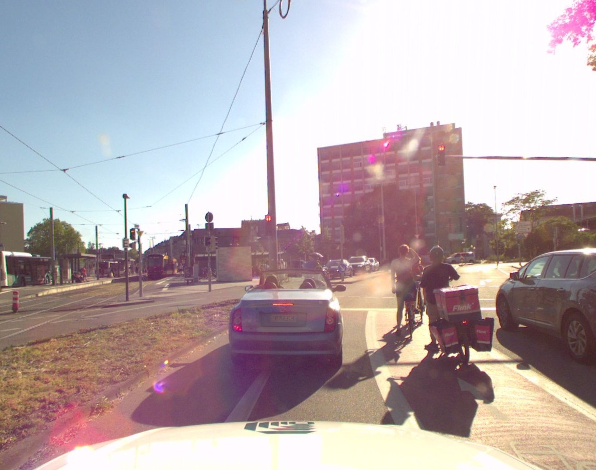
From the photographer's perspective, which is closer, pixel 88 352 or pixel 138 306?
pixel 88 352

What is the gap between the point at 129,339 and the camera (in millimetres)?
7612

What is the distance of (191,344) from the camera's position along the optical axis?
7311 millimetres

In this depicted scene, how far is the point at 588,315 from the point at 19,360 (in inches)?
327

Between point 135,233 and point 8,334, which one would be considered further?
point 135,233

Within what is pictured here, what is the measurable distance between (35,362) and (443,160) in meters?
15.3

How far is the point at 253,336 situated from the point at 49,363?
3.01 meters

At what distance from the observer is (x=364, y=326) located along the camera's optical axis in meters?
9.62

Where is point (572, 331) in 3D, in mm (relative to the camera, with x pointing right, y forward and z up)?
(4020, 6528, -1428)

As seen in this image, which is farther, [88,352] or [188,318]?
[188,318]

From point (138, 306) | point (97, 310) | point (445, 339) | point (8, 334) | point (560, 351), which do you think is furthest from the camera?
point (138, 306)

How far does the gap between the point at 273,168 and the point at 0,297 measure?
18.8 meters

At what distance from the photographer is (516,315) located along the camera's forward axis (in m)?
8.63

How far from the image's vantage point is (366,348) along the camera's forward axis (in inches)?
290

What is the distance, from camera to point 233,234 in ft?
237

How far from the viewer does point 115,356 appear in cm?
631

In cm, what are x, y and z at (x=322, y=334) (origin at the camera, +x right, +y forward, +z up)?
(30, 577, -135)

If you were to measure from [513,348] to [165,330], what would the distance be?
6.50 m

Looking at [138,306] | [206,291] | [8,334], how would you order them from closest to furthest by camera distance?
1. [8,334]
2. [138,306]
3. [206,291]

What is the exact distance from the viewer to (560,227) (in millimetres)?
75966

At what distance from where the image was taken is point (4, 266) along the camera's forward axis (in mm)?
32537

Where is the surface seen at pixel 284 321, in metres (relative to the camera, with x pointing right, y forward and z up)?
(-0.22, 5.83, -1.18)

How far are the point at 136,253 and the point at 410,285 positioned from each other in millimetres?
16446
